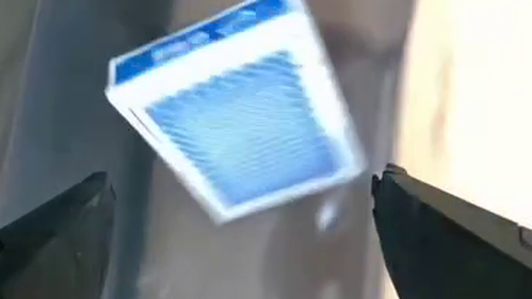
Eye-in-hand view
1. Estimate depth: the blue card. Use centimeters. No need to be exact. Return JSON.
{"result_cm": 17}
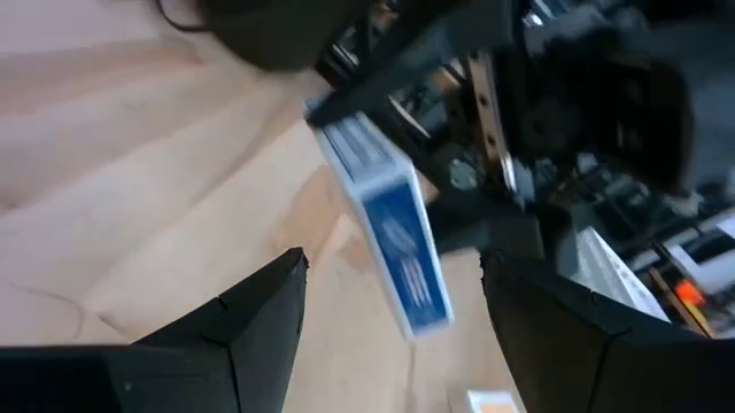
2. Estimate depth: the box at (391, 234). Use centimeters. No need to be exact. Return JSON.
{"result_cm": 10}
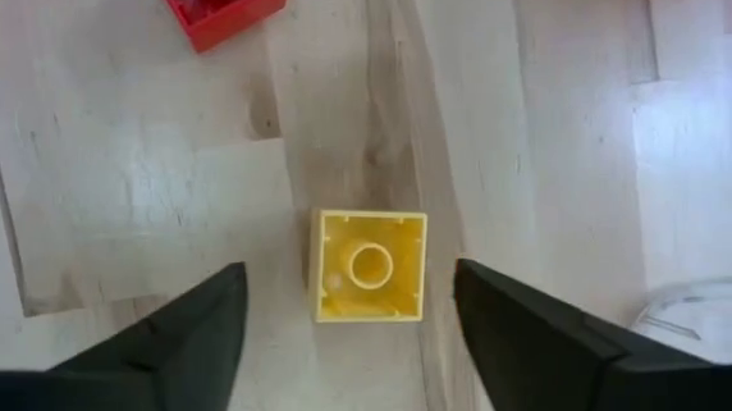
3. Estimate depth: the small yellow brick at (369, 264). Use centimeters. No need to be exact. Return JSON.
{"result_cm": 13}
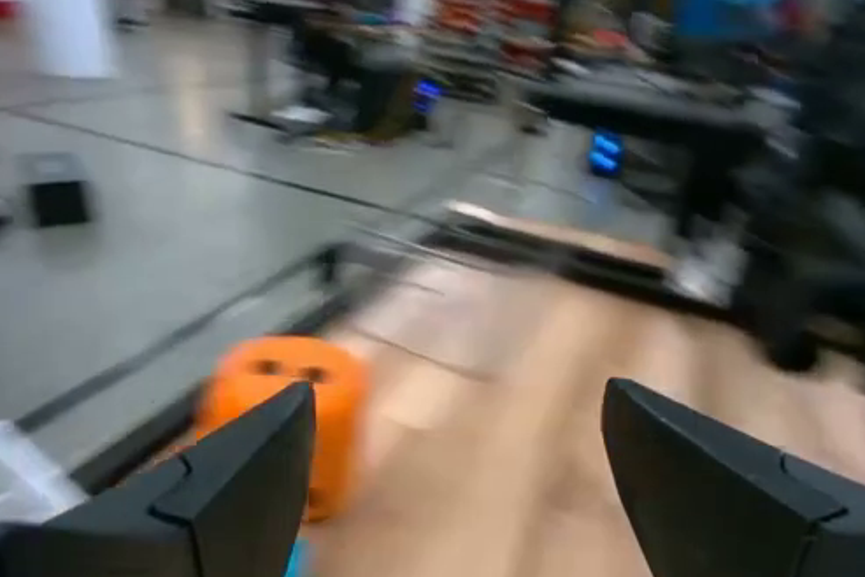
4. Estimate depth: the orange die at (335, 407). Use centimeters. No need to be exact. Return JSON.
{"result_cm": 31}
